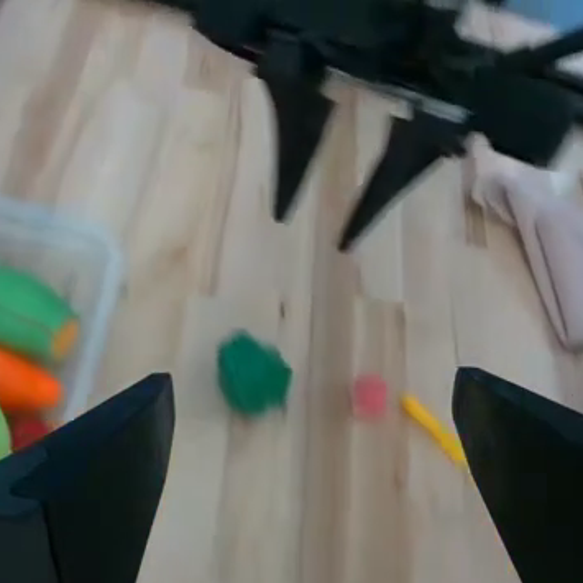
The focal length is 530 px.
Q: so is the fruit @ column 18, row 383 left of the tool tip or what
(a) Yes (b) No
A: a
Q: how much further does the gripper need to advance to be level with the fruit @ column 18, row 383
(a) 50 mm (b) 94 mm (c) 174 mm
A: c
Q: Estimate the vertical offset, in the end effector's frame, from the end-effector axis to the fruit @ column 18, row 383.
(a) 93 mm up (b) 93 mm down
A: b
